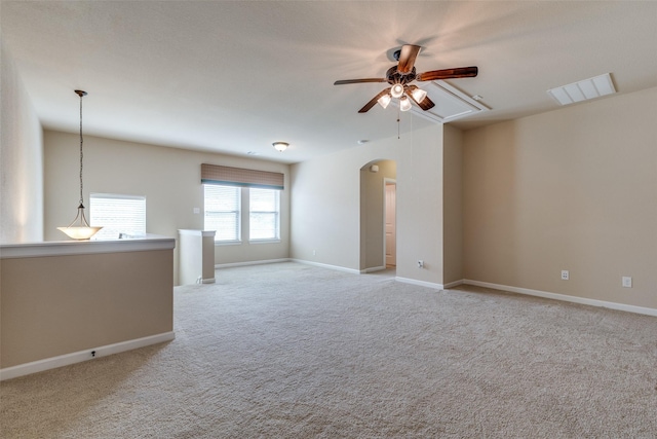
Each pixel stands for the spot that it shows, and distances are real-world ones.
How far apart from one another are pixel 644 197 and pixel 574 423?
3235 mm

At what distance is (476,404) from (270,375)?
1.34 meters

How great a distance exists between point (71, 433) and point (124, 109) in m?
3.76

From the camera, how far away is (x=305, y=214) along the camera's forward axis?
741 centimetres

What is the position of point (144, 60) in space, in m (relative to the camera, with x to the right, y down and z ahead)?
(-1.67, -1.44, 2.76)

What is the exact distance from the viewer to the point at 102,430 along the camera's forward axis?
63.1 inches

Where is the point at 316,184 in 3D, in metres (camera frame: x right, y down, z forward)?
(-0.28, -0.82, 7.11)

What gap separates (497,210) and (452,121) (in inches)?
60.4

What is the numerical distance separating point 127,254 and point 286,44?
2.22 m

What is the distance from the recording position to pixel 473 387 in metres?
2.00

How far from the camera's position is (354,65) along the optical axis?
2.85m

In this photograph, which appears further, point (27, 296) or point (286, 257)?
point (286, 257)

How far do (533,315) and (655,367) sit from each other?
3.98 ft

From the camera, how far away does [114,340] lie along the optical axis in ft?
8.27

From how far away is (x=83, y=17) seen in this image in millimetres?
2178

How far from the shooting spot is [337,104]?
380cm

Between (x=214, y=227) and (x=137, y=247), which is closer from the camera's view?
(x=137, y=247)

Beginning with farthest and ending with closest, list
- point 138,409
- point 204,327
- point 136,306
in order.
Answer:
point 204,327 → point 136,306 → point 138,409

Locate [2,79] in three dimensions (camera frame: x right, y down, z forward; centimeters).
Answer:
(-254, -109, 237)

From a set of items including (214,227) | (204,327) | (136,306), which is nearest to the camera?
(136,306)

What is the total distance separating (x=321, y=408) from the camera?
1782 mm

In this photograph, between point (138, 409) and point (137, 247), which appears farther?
point (137, 247)

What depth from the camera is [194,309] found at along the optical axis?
3703 mm
